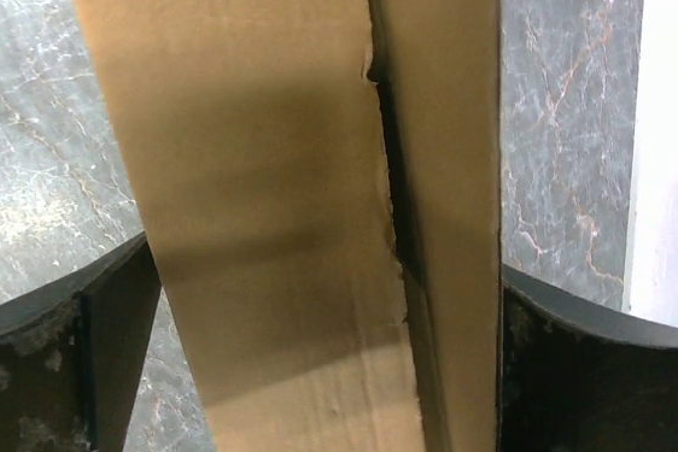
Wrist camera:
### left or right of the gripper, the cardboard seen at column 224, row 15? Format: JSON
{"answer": "left"}

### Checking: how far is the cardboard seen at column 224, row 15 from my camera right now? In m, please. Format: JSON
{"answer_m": 0.094}

